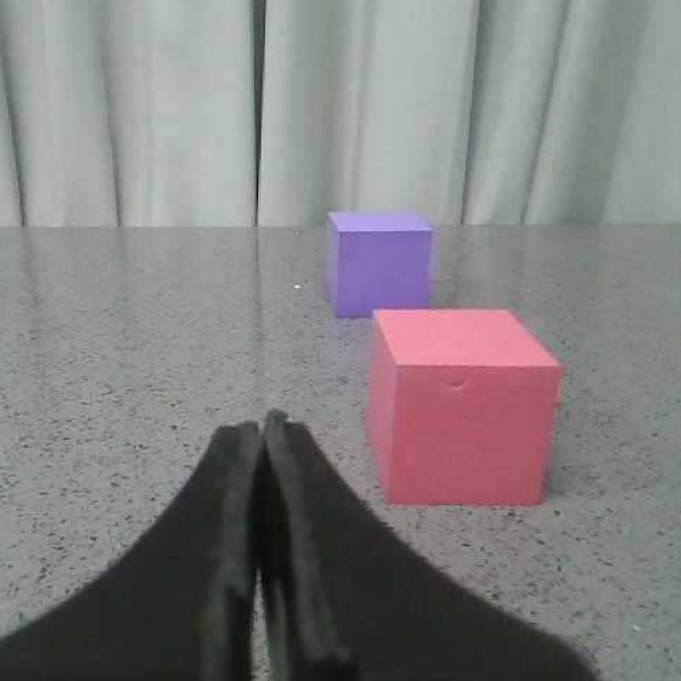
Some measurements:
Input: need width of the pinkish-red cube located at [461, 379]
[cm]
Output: 7.7
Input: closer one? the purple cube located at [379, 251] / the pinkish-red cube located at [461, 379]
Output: pinkish-red cube
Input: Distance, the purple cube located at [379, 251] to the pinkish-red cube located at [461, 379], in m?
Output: 0.204
